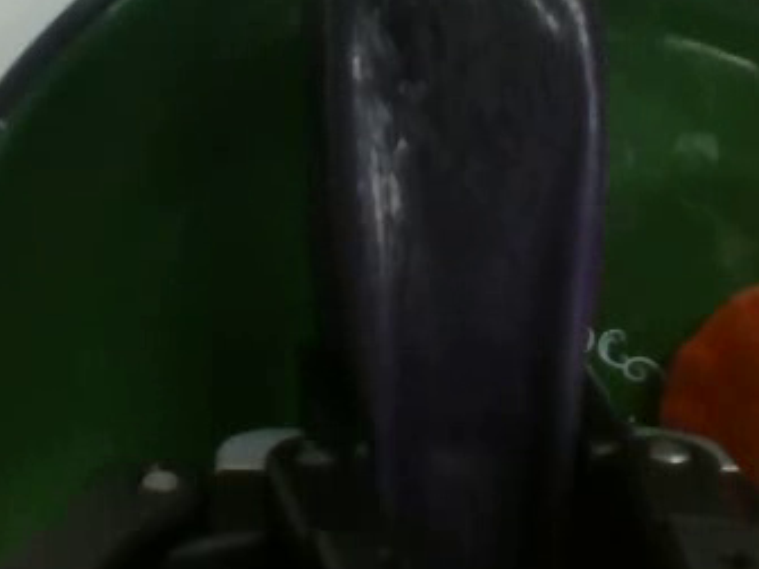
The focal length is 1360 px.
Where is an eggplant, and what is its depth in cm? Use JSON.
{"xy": [461, 193], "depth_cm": 15.4}
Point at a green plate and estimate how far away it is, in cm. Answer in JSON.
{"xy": [77, 305], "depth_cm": 23.8}
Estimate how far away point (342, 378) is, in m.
0.162
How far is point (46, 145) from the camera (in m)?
0.234
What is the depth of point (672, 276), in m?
0.241
